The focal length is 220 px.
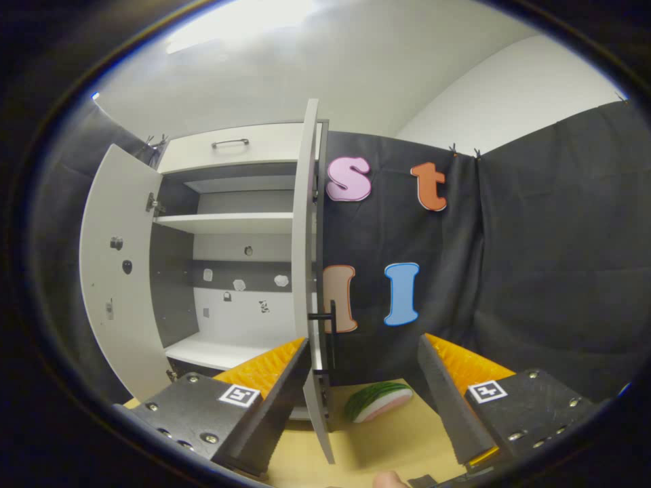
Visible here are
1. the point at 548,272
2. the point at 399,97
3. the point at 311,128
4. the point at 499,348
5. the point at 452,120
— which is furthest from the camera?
the point at 399,97

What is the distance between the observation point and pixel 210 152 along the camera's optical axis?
502 millimetres

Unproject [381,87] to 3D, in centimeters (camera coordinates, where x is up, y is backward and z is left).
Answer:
(147.5, -130.5, -38.2)

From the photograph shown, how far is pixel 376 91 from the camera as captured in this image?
1.360m

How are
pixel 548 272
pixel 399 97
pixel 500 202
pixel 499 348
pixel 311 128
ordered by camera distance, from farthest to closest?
pixel 399 97, pixel 500 202, pixel 499 348, pixel 548 272, pixel 311 128

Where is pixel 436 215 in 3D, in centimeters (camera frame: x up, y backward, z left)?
(14.6, -84.0, -47.5)

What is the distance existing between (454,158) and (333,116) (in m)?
1.404

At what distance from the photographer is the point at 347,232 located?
824mm

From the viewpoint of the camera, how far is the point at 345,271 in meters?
0.811

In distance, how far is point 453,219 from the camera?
0.823 m

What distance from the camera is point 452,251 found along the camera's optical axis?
2.637 ft

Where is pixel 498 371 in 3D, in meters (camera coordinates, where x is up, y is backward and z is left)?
(-0.075, -0.064, -0.084)

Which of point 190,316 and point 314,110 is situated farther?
point 190,316

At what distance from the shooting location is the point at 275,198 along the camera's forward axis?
0.769 metres

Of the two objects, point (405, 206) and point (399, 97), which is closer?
point (405, 206)

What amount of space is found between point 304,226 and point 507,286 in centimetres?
85.6

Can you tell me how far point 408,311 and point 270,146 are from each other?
2.724 feet

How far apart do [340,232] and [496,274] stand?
69.0 centimetres

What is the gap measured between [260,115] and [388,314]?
2162 mm

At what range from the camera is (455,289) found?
0.774m

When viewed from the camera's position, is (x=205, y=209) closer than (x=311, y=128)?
No

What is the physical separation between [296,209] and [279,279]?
582 mm

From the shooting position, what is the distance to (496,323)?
627 millimetres
